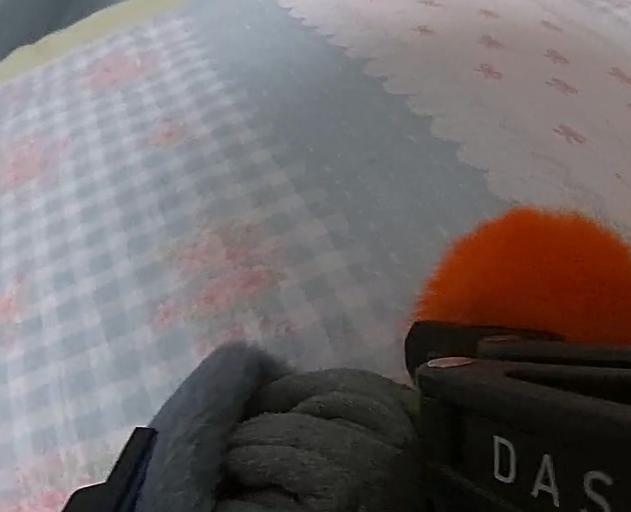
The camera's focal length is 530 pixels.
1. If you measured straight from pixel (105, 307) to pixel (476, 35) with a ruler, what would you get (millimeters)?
Going straight from pixel (105, 307) to pixel (476, 35) covers 257 mm.
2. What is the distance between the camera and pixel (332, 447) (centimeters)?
In camera coordinates, pixel (332, 447) has a depth of 8.8 cm.
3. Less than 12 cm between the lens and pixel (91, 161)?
nope
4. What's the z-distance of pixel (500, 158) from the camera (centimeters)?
The depth of pixel (500, 158) is 20.7 cm.
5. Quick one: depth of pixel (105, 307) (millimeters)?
From the viewpoint of this photo, pixel (105, 307) is 173 mm away.
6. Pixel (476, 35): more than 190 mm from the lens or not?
yep
